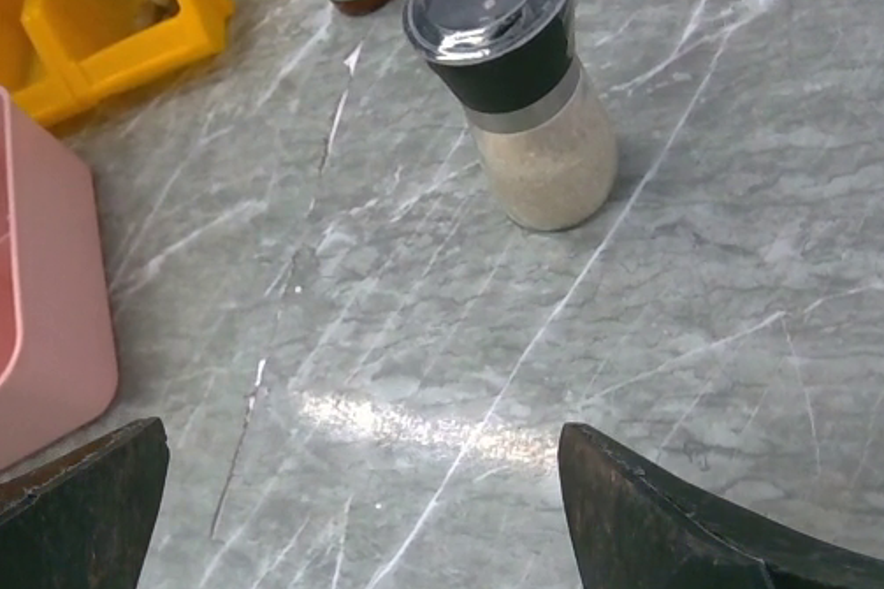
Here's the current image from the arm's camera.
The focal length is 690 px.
[request] So if I just push forward from here, do I pass within 3 cm of the jar at [492, 4]? Reply YES or NO.
[reply] NO
[request] Would a 10 cm advance of the TCP along its approach vector fall short of the jar at [492, 4]? Reply YES or NO.
[reply] YES
